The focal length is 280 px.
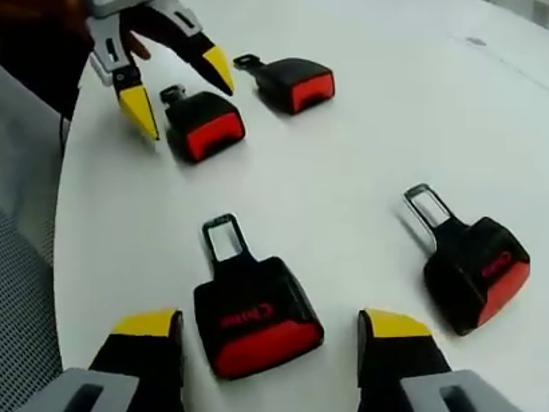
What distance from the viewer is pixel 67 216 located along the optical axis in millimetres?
202

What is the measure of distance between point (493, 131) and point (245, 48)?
33.0 cm

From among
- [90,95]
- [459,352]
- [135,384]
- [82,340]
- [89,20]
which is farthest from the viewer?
[90,95]

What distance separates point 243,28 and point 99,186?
381mm

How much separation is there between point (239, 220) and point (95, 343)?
0.121m

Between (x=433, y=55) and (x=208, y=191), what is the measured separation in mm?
323

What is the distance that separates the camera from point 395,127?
207mm

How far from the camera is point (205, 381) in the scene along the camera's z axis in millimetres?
116

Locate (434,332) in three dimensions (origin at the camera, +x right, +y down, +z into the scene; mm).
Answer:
(79, 63, 113)

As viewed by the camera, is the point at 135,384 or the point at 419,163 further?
the point at 419,163

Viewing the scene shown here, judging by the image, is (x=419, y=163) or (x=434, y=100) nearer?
(x=419, y=163)

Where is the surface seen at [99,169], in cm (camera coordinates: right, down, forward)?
(-16.8, -3.4, 23.5)

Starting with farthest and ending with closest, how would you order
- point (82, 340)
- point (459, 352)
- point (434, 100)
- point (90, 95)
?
point (90, 95) → point (434, 100) → point (82, 340) → point (459, 352)

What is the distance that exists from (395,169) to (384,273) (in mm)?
78

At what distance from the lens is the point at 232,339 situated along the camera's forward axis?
0.338 feet

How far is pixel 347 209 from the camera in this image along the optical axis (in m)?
0.167

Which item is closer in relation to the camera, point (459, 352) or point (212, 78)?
point (459, 352)

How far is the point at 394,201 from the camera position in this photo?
0.541ft

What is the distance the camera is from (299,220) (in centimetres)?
16.8

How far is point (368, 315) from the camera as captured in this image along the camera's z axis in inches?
3.99

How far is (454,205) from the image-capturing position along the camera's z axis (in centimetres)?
15.5

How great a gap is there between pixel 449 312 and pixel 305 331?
7.5 centimetres

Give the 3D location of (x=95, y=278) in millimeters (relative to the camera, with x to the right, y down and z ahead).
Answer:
(-119, 51, 159)
